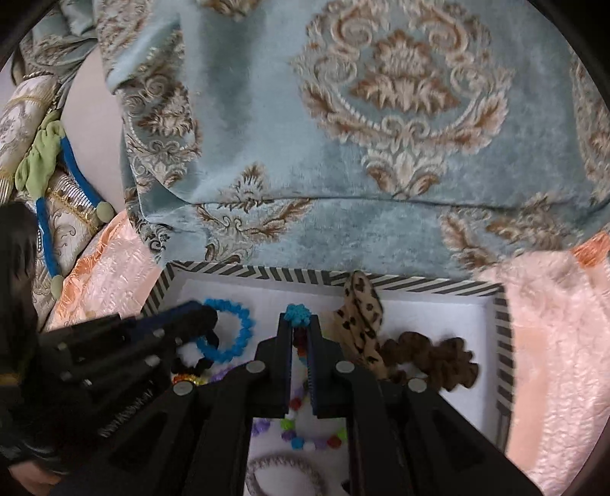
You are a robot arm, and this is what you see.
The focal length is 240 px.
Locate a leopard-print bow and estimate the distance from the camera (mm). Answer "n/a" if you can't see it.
358,317, 151 millimetres
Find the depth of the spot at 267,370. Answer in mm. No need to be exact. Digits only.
75
